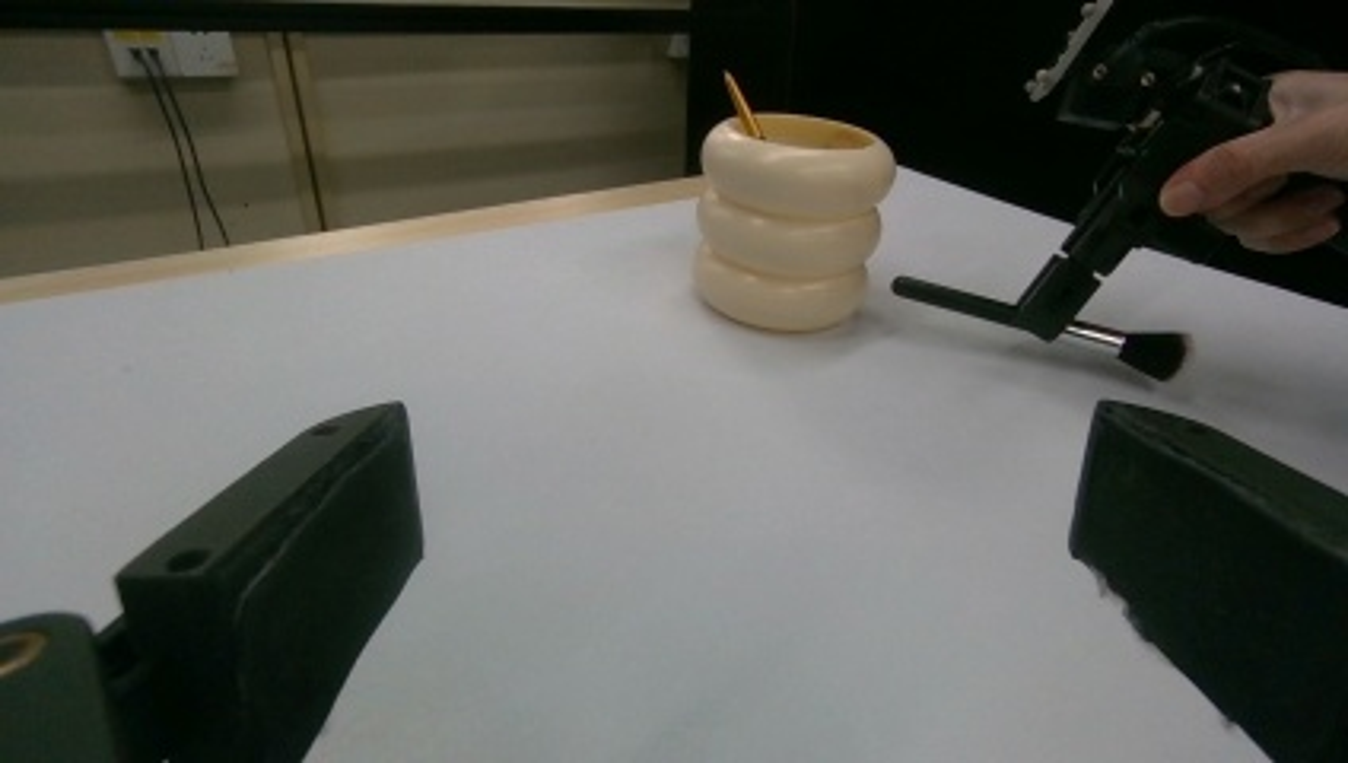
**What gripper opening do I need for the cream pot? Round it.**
10 cm

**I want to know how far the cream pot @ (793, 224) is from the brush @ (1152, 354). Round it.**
19 cm

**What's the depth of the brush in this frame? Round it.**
34 cm

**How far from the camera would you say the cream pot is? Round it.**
34 cm

